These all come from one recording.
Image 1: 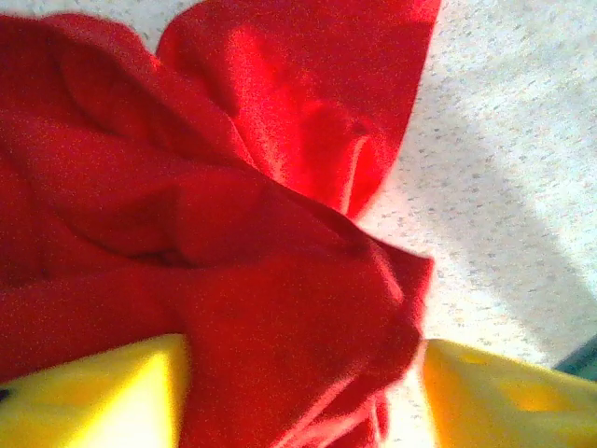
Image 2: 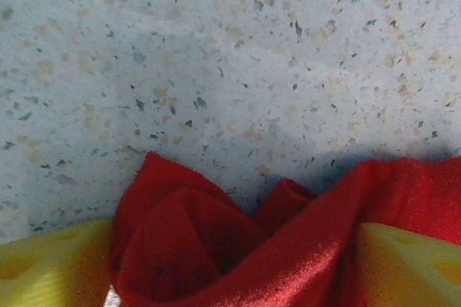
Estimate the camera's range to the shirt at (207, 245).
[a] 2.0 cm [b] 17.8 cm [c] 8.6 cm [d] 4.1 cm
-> c
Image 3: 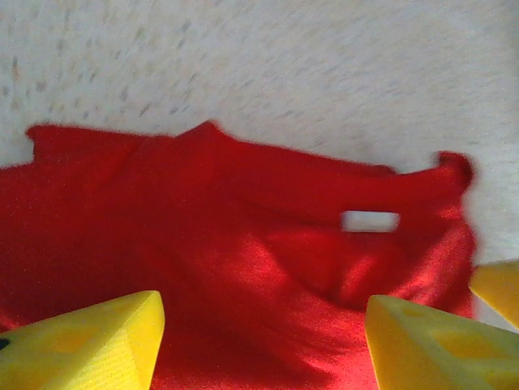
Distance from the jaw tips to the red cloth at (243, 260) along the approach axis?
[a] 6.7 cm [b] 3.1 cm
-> b
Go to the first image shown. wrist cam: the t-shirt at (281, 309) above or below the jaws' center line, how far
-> up: 0.8 cm
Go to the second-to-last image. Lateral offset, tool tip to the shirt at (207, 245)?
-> left: 0.7 cm
